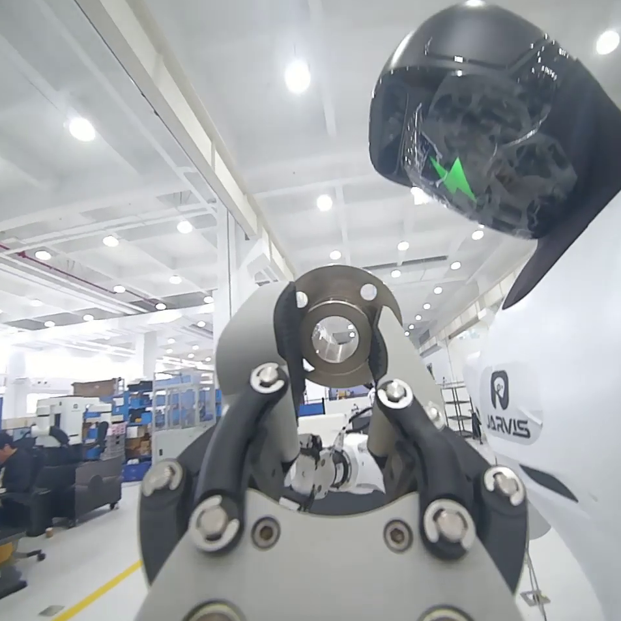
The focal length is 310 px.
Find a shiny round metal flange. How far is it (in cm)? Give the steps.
Pixel: (331, 289)
Edges: (345, 265), (354, 385)
Span in the image = sqrt((354 - 345)^2 + (385 - 265)^2) = 120 px
Actual span ≈ 5.1 cm
Depth = focal length * actual span / span in the image = 310 * 5.1 / 120 = 13.2 cm
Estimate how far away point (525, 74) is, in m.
0.231
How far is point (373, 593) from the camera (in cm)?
5.2
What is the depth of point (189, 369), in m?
6.904
